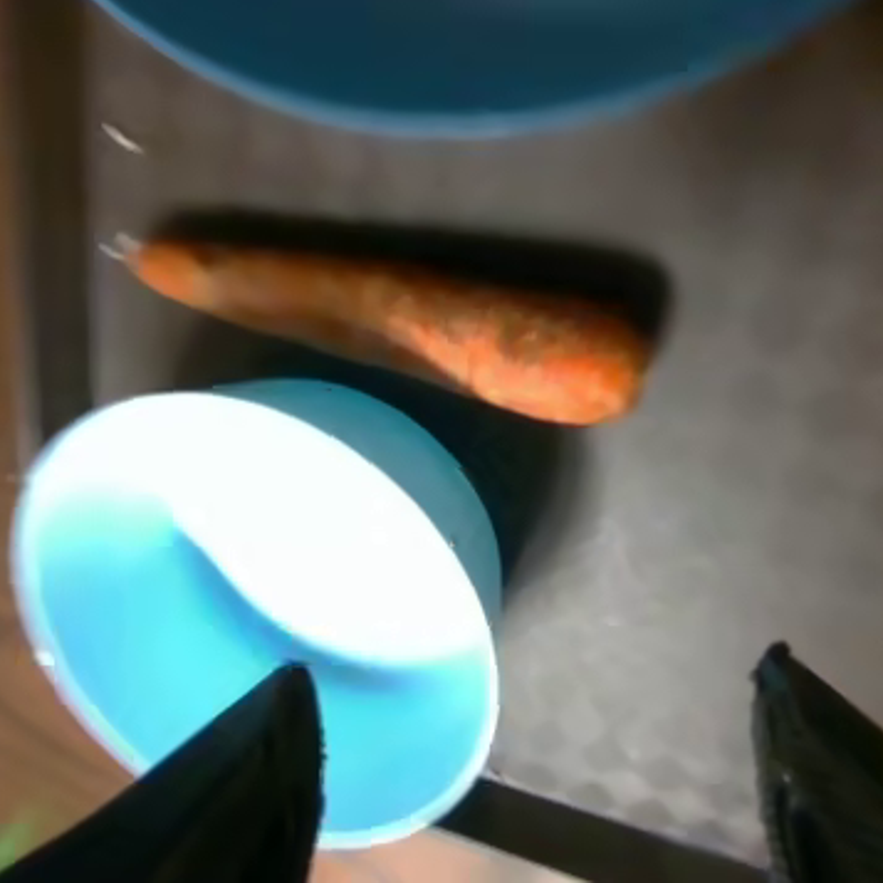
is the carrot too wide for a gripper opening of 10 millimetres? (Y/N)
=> Y
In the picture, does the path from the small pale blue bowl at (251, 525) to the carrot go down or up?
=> up
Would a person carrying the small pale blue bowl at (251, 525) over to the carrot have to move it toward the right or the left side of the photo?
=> right
